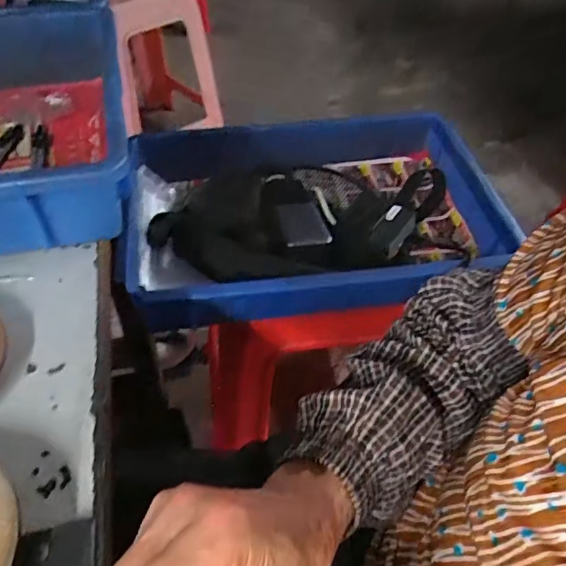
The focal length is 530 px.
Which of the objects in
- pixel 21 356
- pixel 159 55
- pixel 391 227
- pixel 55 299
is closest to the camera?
pixel 21 356

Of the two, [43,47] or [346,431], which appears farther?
[43,47]

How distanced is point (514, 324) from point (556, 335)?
5.1 cm

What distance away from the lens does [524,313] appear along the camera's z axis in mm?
296

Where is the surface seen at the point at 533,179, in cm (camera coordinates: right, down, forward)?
(68.6, -28.3, 144.3)

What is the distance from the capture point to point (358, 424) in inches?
11.34

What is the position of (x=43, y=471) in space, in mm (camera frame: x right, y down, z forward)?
(-133, 104, 293)

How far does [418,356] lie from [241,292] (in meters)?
0.215

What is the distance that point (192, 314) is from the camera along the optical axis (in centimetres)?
53.2

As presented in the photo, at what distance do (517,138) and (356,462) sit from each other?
1.426 metres

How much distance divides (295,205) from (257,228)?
6.0 centimetres

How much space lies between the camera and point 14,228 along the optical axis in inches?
15.02

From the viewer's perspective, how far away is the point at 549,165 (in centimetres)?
145.0

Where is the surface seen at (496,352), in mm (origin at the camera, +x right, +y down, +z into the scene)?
(134, 44, 330)

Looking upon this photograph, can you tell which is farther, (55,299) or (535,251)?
(55,299)

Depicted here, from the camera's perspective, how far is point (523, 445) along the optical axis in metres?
0.243

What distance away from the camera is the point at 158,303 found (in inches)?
20.15

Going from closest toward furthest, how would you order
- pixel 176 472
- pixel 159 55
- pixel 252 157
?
pixel 176 472 → pixel 252 157 → pixel 159 55

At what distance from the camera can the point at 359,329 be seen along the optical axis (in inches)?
24.53

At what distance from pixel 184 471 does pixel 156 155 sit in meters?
0.437

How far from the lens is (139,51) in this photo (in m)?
1.859

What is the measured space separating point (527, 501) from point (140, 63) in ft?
6.663

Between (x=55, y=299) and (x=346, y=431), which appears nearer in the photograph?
(x=346, y=431)
